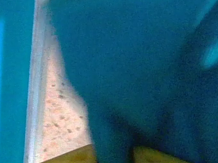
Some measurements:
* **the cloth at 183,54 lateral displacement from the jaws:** Right: 2 cm.
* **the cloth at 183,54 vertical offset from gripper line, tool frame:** Up: 4 cm.
